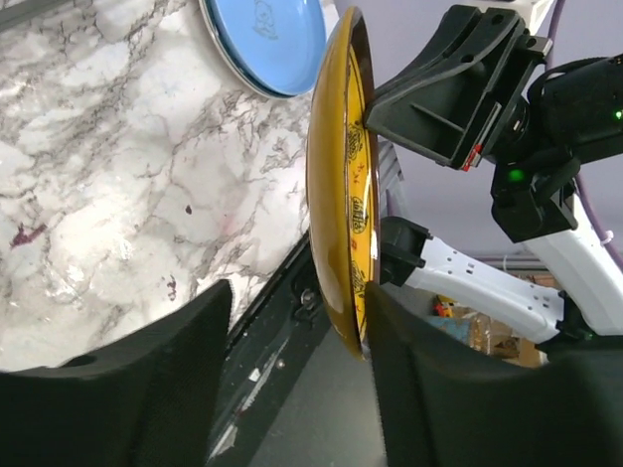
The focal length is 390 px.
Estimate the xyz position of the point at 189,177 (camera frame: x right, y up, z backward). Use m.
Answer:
(-0.129, 0.059, -0.410)

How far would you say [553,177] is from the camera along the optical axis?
325mm

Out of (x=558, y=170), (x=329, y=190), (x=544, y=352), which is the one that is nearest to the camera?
(x=329, y=190)

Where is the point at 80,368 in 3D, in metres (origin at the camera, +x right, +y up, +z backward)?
(-0.041, -0.024, -0.069)

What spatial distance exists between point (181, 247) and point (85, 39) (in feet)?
0.661

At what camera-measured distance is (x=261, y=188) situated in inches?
19.55

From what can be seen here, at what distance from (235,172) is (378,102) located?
27.1 cm

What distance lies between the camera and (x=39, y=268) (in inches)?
11.72

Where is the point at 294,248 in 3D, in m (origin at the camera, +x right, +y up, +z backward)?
(-0.023, -0.021, -0.542)

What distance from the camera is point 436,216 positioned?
0.828 metres

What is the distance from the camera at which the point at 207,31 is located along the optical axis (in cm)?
43.5

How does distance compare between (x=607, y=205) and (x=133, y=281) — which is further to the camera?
(x=607, y=205)

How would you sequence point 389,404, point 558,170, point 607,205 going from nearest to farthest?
point 389,404 < point 558,170 < point 607,205

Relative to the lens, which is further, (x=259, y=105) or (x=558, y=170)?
(x=259, y=105)

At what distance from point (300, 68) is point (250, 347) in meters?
0.365

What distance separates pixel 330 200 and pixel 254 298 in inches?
14.70

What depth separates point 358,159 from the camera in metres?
0.223

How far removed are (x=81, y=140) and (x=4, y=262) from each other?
4.46 inches

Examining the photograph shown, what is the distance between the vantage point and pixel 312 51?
20.94 inches

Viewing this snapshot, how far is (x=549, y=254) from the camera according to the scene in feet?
1.286

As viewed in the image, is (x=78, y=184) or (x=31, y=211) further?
(x=78, y=184)

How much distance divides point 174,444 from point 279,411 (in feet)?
1.489

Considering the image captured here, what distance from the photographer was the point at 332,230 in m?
0.129
